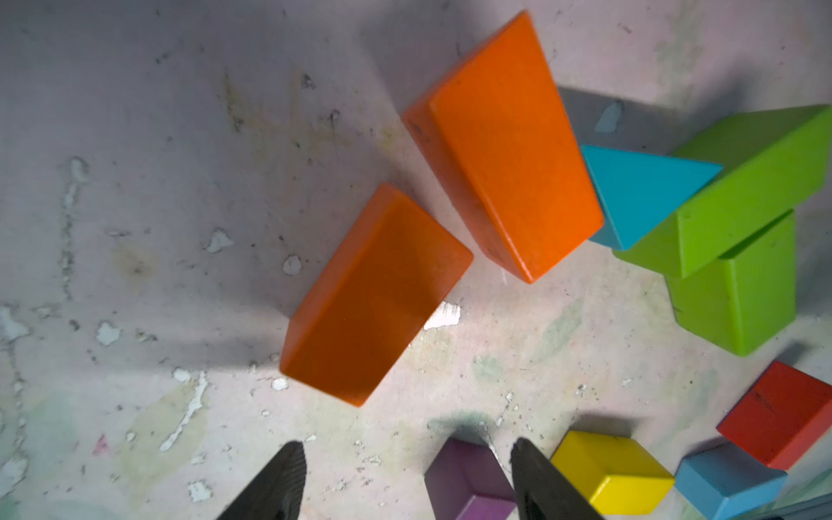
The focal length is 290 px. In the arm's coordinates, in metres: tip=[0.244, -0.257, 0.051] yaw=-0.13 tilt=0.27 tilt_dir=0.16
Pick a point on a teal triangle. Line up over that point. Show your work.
Teal triangle: pixel (645, 185)
Where the gripper would land: (389, 365)
Error right in the picture ~ 0.076 m
Error up in the picture ~ 0.072 m
Picture right, in the arm's axes = (cos(yaw), sin(yaw)) = (cos(-0.13), sin(-0.13)) = (0.992, -0.130)
Picture up, in the arm's axes = (-sin(yaw), cos(yaw)) = (0.130, 0.992)
Move = error right * picture right + error up * picture up = 0.076 * (0.992, -0.130) + 0.072 * (0.130, 0.992) = (0.085, 0.062) m
Goal = tip + move = (0.244, -0.257) + (0.085, 0.062) = (0.329, -0.195) m
Distance to move = sqrt(0.085**2 + 0.062**2) = 0.105 m
Lined up to begin with (within 0.02 m)? 0.105 >= 0.02, so no
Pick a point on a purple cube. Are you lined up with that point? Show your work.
Purple cube: pixel (466, 482)
Where the gripper would land: (389, 365)
Error right in the picture ~ 0.029 m
Error up in the picture ~ -0.050 m
Picture right, in the arm's axes = (cos(yaw), sin(yaw)) = (cos(-0.13), sin(-0.13)) = (0.992, -0.130)
Picture up, in the arm's axes = (-sin(yaw), cos(yaw)) = (0.130, 0.992)
Move = error right * picture right + error up * picture up = 0.029 * (0.992, -0.130) + (-0.050) * (0.130, 0.992) = (0.022, -0.053) m
Goal = tip + move = (0.244, -0.257) + (0.022, -0.053) = (0.266, -0.310) m
Distance to move = sqrt(0.022**2 + (-0.053)**2) = 0.057 m
Lined up (within 0.02 m)? 0.057 >= 0.02, so no
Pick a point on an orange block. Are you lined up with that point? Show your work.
Orange block: pixel (400, 262)
Where the gripper would land: (389, 365)
Error right in the picture ~ -0.001 m
Error up in the picture ~ 0.055 m
Picture right, in the arm's axes = (cos(yaw), sin(yaw)) = (cos(-0.13), sin(-0.13)) = (0.992, -0.130)
Picture up, in the arm's axes = (-sin(yaw), cos(yaw)) = (0.130, 0.992)
Move = error right * picture right + error up * picture up = -0.001 * (0.992, -0.130) + 0.055 * (0.130, 0.992) = (0.006, 0.055) m
Goal = tip + move = (0.244, -0.257) + (0.006, 0.055) = (0.250, -0.202) m
Distance to move = sqrt(0.006**2 + 0.055**2) = 0.055 m
Lined up (within 0.02 m)? 0.055 >= 0.02, so no
